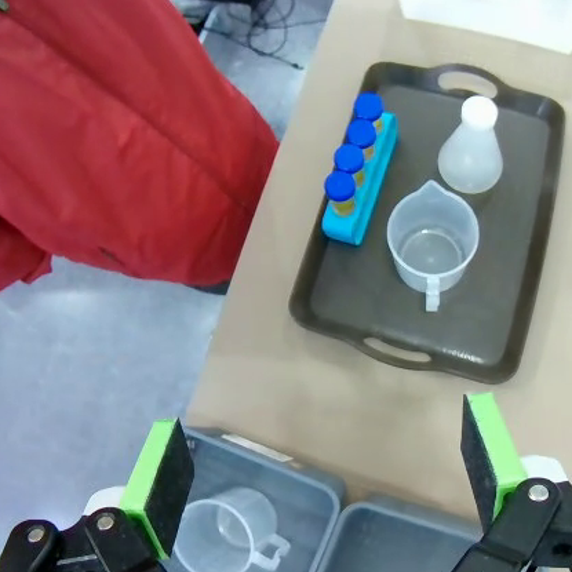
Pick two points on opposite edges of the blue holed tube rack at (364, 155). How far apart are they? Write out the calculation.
Actual size ≈ 17.2 cm
Edge pixels: (334, 239), (381, 102)
Size in the image = √((381 − 334)² + (239 − 102)²) = 145 px
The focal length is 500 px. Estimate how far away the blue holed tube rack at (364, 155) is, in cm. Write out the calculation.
Depth = focal length × actual size ÷ size in the image = 500 × 17.2 ÷ 145 = 59.3 cm
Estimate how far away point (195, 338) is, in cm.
169.0
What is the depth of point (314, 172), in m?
0.678
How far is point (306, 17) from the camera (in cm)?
182.4
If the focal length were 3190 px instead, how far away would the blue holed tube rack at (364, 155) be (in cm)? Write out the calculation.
Depth = focal length × actual size ÷ size in the image = 3190 × 17.2 ÷ 145 = 378.4 cm
